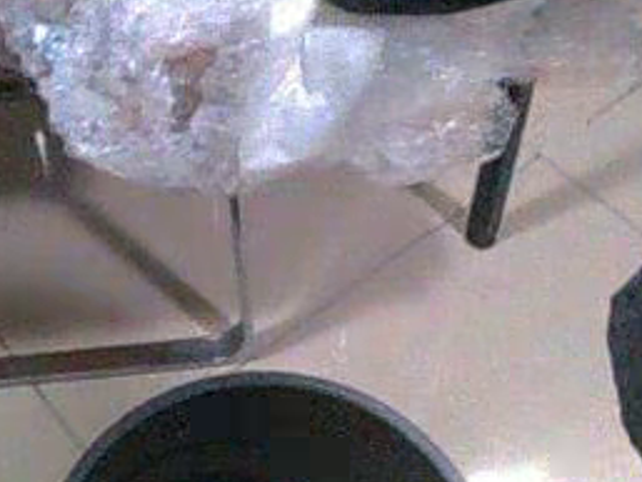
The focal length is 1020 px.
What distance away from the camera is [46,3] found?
23.9 centimetres

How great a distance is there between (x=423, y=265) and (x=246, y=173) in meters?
0.754

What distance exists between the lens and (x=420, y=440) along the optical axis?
23.70 inches

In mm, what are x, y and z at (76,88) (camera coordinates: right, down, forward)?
(-59, -37, 242)

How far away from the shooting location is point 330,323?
95.4 cm

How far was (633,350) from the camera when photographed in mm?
100

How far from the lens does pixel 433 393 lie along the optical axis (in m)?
0.919

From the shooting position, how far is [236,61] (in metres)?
0.236

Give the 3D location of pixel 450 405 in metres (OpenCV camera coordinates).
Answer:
(0.111, 0.144, 0.914)

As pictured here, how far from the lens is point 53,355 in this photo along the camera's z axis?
90.9 cm

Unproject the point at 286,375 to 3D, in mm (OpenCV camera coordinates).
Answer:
(-23, 83, 632)

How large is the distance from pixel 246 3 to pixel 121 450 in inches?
17.20

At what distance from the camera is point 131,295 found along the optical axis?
960 mm

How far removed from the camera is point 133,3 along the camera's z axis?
0.760 feet

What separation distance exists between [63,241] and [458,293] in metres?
0.385
